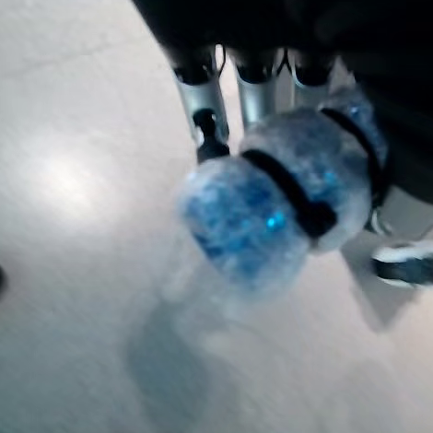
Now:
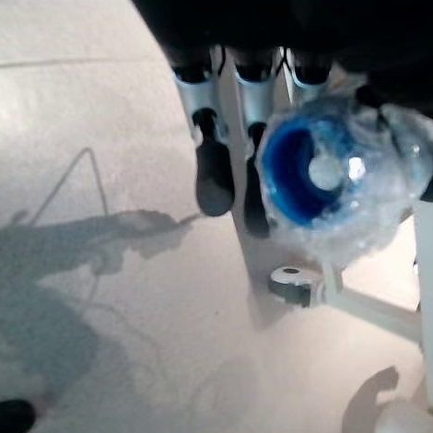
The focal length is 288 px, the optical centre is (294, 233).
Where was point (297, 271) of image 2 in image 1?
[409, 244]
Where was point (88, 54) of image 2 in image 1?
[105, 40]
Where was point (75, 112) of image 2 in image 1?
[103, 104]
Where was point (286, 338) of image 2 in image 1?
[417, 337]
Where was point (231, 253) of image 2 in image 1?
hidden
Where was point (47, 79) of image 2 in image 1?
[68, 75]
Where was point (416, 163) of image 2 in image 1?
moved
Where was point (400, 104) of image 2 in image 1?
on the gripper
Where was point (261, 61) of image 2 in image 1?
on the gripper
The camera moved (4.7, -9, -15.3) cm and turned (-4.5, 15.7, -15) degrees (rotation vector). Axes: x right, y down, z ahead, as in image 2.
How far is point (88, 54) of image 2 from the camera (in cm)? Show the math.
Match in image 1: (105, 40)
Lens distortion: small
Without the rotation = (105, 40) rotated by (4.5, -15.7, 15) degrees = (30, -119)
Disparity in y = -119 - 54 = -173 px
Pixels from centre = -119 - 233 = -352 px
Depth = (focal length × move down - pixels from centre × move ahead) / disparity = (288 × (-9) - (-352) × (-15.3)) / (-173) = (-2592 - 5385.6) / (-173) = -7977.6 / (-173) = 46.1 cm
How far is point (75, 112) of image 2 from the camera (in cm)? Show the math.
Match in image 1: (103, 104)
Lens distortion: small
Without the rotation = (103, 104) rotated by (4.5, -15.7, 15) degrees = (7, -35)
Disparity in y = -35 - 112 = -147 px
Pixels from centre = -35 - 233 = -268 px
Depth = (focal length × move down - pixels from centre × move ahead) / disparity = (288 × (-9) - (-268) × (-15.3)) / (-147) = (-2592 - 4100.4) / (-147) = -6692.4 / (-147) = 45.5 cm
